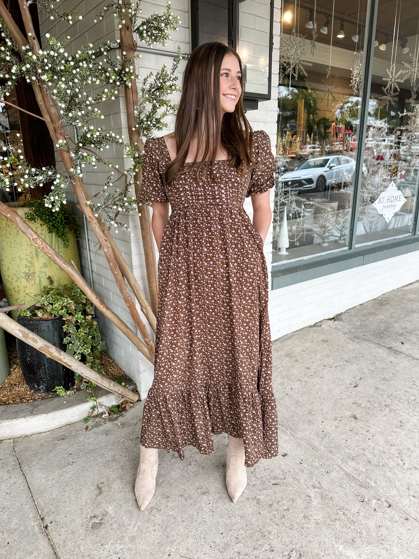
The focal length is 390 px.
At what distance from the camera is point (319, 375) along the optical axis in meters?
2.75

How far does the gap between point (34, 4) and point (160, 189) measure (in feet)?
7.84

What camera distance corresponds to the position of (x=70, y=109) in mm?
1736

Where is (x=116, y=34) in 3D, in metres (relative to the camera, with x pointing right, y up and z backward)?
(-0.46, 1.21, -1.93)

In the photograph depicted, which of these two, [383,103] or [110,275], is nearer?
[110,275]

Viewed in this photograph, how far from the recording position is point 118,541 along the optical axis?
1.53 m

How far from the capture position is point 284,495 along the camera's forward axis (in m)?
1.75

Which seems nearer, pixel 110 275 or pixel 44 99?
pixel 44 99

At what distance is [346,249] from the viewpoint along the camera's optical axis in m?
3.82

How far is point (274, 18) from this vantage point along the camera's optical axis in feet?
8.34

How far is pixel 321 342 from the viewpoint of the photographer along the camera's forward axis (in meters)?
3.23

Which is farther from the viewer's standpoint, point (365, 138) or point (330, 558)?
point (365, 138)

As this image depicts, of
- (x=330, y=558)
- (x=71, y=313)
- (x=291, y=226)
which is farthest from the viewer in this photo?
(x=291, y=226)

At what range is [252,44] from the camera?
2.22 metres

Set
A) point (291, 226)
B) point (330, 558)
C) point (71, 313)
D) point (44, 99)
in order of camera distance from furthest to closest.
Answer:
point (291, 226) > point (71, 313) > point (44, 99) > point (330, 558)

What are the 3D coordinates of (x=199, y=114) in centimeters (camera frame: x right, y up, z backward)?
(-4, 62, -148)

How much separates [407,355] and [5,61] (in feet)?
10.3

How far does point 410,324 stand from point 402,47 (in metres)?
2.81

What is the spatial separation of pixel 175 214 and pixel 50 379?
145 cm

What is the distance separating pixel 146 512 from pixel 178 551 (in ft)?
0.76

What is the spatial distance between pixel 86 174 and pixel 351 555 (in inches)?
95.1

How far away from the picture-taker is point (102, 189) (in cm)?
238

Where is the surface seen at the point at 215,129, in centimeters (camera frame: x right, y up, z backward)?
(2, 57, -148)
